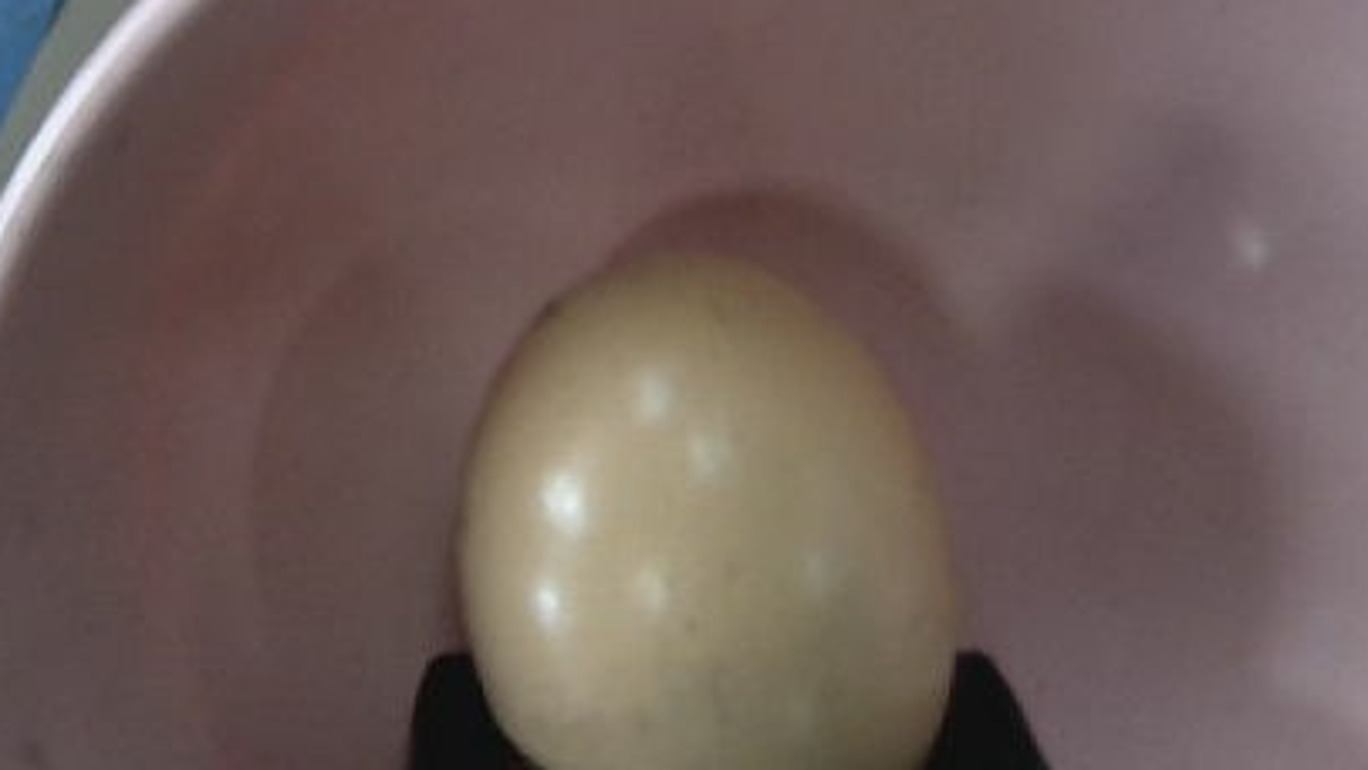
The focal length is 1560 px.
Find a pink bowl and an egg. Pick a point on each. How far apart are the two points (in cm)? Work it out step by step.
Pink bowl: pixel (1190, 99), depth ≈ 12.7 cm
Egg: pixel (707, 596), depth ≈ 12.7 cm
Offset in the image plane ≈ 5.6 cm
Depth offset = 12.7 - 12.7 = 0.0 cm
Straight-line distance = √(offset in the image plane² + depth offset²) = √(5.6² + 0.0²) = 5.6 cm
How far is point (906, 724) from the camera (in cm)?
13.3
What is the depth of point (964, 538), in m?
0.154
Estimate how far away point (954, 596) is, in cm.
14.1
